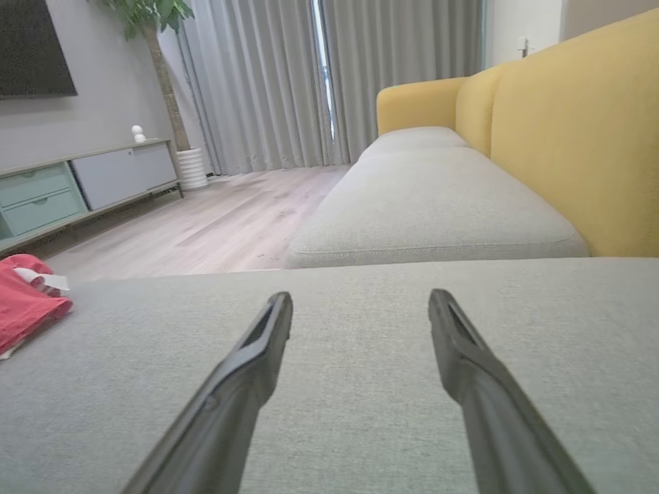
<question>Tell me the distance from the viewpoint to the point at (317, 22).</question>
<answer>Roughly 10.9 ft.</answer>
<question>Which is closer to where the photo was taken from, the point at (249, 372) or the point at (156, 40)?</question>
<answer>The point at (249, 372) is closest.</answer>
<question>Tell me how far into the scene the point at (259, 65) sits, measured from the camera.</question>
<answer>It's about 11.7 ft away.</answer>
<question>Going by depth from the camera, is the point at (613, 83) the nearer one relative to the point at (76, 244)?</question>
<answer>yes</answer>
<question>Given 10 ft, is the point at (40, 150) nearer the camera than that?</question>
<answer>yes</answer>
